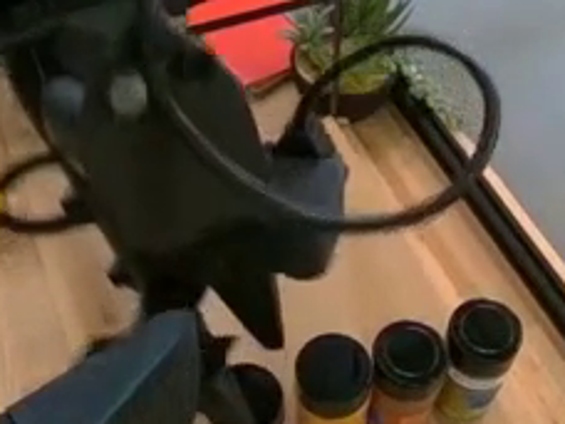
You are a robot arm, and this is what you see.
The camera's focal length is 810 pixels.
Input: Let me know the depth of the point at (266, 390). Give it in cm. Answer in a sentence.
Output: Measured from the camera, the point at (266, 390) is 44.5 centimetres away.
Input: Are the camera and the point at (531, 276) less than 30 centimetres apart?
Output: No
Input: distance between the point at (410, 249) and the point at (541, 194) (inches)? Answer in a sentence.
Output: The segment joining the point at (410, 249) and the point at (541, 194) has a length of 47.3 inches.
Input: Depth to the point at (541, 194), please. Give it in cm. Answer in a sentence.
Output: The camera sees the point at (541, 194) at a depth of 174.1 centimetres.
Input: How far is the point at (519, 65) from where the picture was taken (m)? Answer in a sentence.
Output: The distance from the camera to the point at (519, 65) is 1.993 metres.
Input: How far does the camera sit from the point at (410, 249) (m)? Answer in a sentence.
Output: The camera sees the point at (410, 249) at a depth of 0.637 metres.
